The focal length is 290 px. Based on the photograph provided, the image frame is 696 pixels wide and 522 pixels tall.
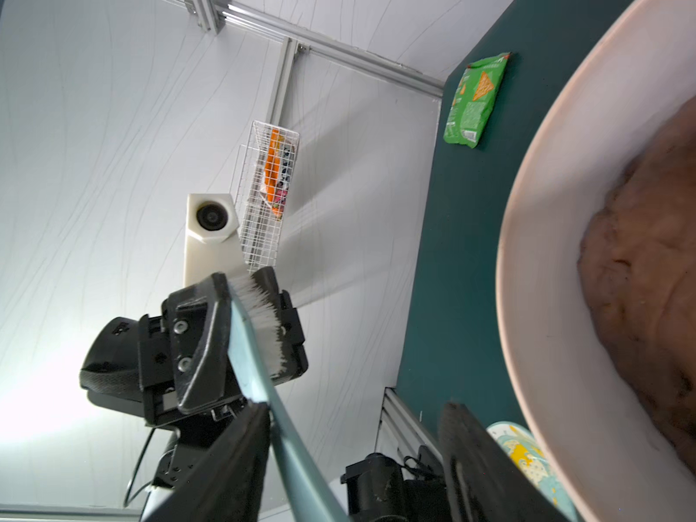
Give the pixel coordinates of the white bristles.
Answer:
[258, 316]

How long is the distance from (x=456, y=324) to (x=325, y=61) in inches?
23.69

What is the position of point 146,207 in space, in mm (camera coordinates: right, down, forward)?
(-412, -102, 592)

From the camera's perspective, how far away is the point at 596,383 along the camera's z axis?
0.144m

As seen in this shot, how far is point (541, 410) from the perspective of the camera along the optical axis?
0.130m

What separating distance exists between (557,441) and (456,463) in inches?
3.03

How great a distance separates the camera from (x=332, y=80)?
0.673 m

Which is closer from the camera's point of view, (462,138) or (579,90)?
(579,90)

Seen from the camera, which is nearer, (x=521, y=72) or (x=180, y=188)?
(x=521, y=72)

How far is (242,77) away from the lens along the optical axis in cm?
62.1

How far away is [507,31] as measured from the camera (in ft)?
1.634

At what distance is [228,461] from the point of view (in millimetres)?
66

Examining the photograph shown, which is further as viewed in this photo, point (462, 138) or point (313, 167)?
point (313, 167)

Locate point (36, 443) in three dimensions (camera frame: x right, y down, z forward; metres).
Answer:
(-0.620, 0.338, 0.582)

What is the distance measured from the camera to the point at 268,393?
97 mm

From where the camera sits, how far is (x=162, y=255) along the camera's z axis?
0.604 meters

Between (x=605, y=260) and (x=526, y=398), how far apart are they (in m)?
0.084

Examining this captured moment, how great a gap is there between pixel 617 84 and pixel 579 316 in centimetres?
11.0
